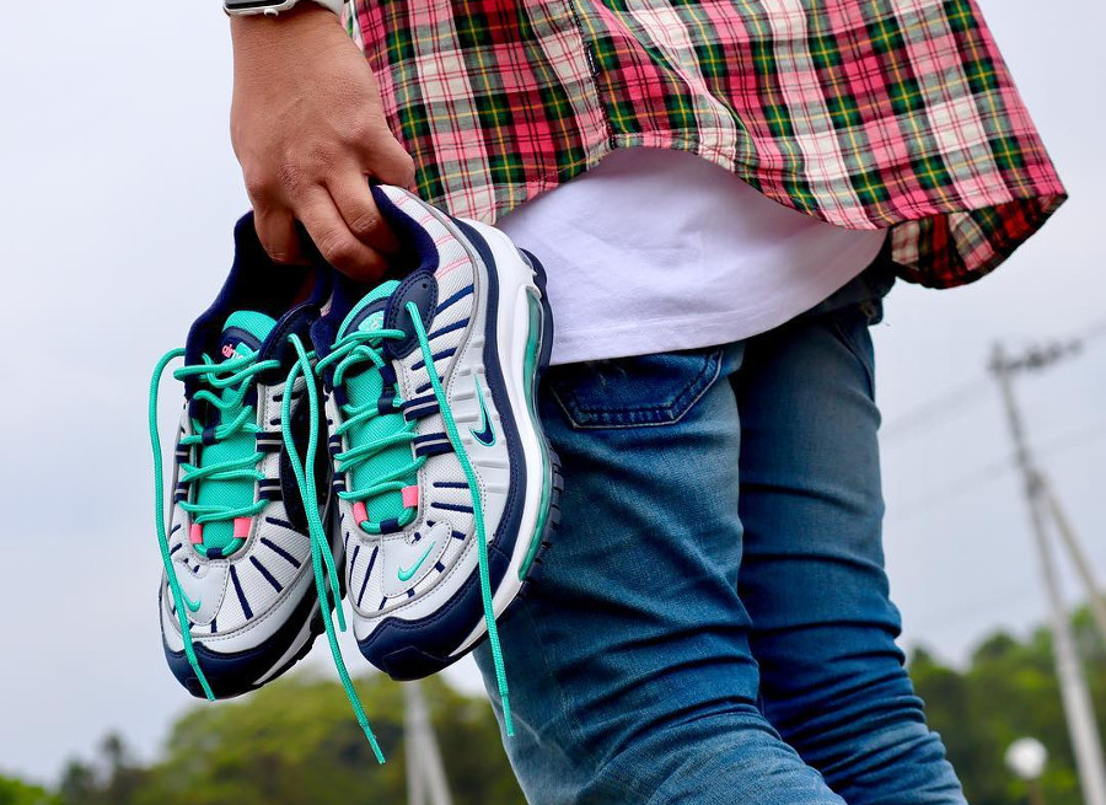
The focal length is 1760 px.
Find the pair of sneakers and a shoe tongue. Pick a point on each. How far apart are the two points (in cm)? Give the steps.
Pair of sneakers: pixel (356, 457), depth ≈ 95.4 cm
Shoe tongue: pixel (242, 440), depth ≈ 100.7 cm
Gap across the image ≈ 7.2 cm
Depth gap = 100.7 - 95.4 = 5.3 cm
Total distance = √(gap across the image² + depth gap²) = √(7.2² + 5.3²) = 8.9 cm
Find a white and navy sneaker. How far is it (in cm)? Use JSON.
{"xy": [438, 438], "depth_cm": 92.9}
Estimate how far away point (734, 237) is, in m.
1.03
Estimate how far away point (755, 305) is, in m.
1.02
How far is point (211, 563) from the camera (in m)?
0.98
